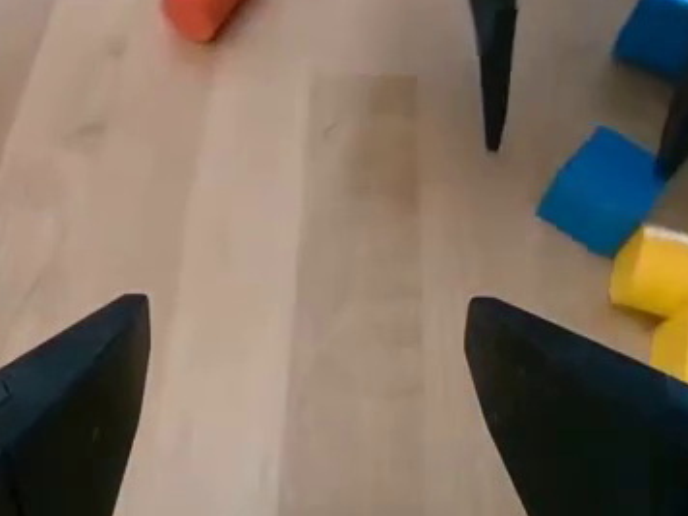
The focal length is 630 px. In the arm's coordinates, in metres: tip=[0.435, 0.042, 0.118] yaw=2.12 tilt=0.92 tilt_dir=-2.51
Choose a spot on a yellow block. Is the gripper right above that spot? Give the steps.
Yellow block: at (675, 269)
Where the gripper would land: (322, 471)
Gap right in the image ~ 0.119 m
Gap up in the image ~ 0.054 m
Image right, in the arm's axes = (cos(yaw), sin(yaw)) = (cos(2.12), sin(2.12)) = (-0.522, 0.853)
Image up, in the arm's axes = (-sin(yaw), cos(yaw)) = (-0.853, -0.522)
Move = gap right * image right + gap up * image up = 0.119 * (-0.522, 0.853) + 0.054 * (-0.853, -0.522) = (-0.108, 0.073) m
New position = tip + move = (0.435, 0.042) + (-0.108, 0.073) = (0.327, 0.115) m
Distance to move = sqrt((-0.108)**2 + 0.073**2) = 0.130 m
Lined up (within 0.02 m)? 0.130 >= 0.02, so no
